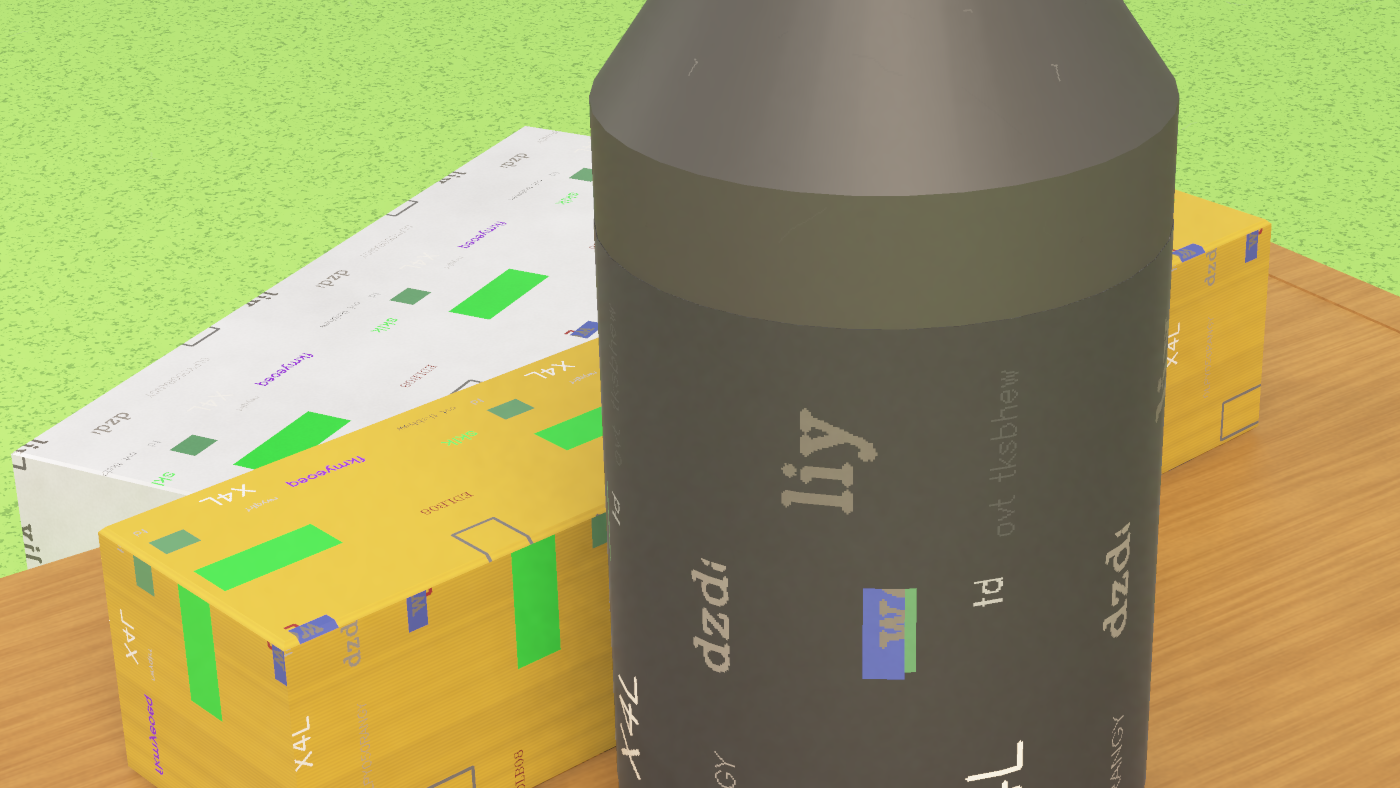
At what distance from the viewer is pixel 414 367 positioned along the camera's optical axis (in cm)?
84.9

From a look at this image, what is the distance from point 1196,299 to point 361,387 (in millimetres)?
421

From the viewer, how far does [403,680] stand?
1.193 ft

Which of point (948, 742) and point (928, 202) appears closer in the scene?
point (928, 202)

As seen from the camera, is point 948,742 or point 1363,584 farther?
point 1363,584

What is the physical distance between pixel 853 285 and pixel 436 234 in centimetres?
65.2

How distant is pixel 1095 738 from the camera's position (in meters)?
0.335

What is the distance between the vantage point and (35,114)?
1216 mm

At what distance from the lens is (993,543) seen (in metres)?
0.314

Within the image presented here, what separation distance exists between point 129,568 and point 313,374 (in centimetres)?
47.5

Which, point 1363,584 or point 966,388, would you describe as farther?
point 1363,584

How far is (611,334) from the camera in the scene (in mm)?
325

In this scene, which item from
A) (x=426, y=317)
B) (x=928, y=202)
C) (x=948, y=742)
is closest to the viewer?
(x=928, y=202)

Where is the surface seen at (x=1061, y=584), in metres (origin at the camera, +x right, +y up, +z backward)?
(0.040, -0.021, -0.321)

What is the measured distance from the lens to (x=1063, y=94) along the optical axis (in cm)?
30.1

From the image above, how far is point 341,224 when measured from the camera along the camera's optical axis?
3.596 feet

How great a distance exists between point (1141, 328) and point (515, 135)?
720mm

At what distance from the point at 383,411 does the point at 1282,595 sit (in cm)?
43.2

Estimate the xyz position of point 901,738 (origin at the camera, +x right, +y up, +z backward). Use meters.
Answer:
(0.023, -0.039, -0.323)

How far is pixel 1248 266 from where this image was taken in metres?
0.462

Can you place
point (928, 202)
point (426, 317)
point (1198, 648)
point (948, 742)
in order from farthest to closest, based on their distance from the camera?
point (426, 317)
point (1198, 648)
point (948, 742)
point (928, 202)

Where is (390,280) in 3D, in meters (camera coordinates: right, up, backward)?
(-0.098, 0.036, -0.908)

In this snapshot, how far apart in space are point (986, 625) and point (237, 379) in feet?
1.813
